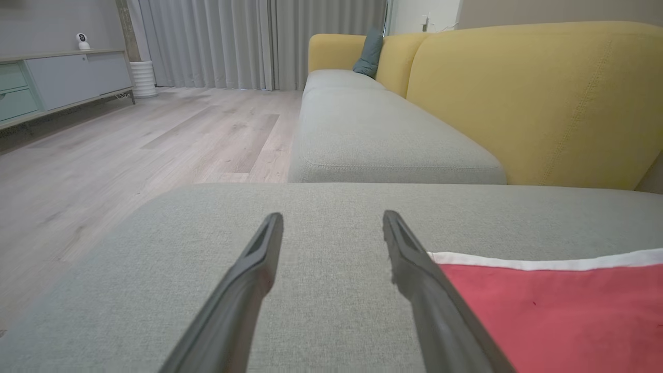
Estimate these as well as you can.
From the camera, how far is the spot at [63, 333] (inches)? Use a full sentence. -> Looking through the camera, the spot at [63, 333] is about 7.9 inches away.
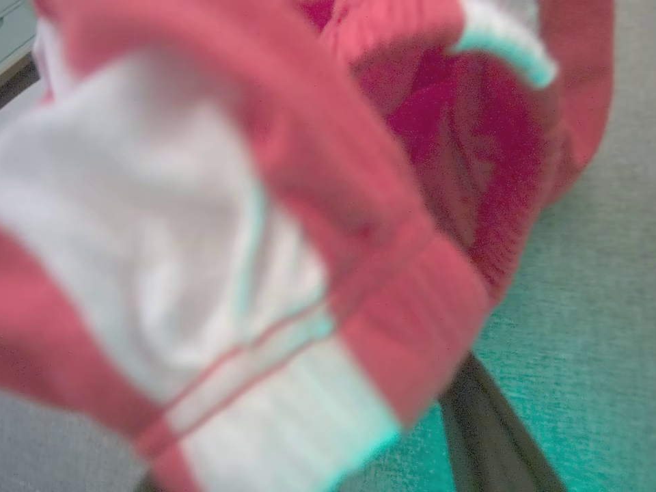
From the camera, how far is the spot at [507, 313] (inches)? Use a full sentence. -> Looking through the camera, the spot at [507, 313] is about 4.3 inches away.
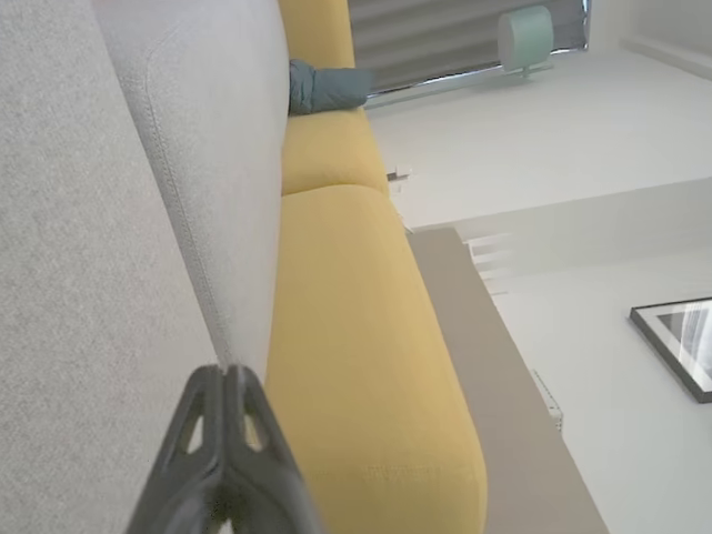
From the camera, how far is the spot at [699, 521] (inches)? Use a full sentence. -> Looking through the camera, the spot at [699, 521] is about 52.0 inches away.
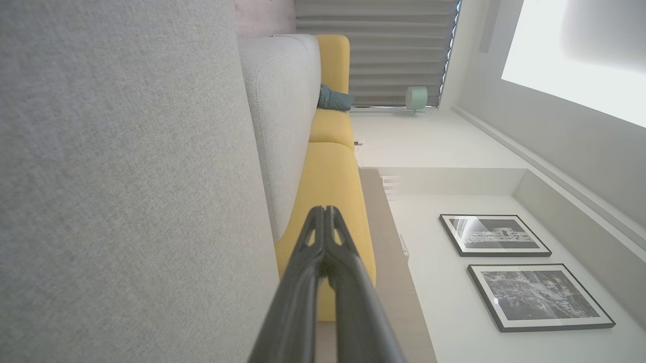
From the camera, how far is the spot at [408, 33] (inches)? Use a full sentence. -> Looking through the camera, the spot at [408, 33] is about 126.4 inches away.
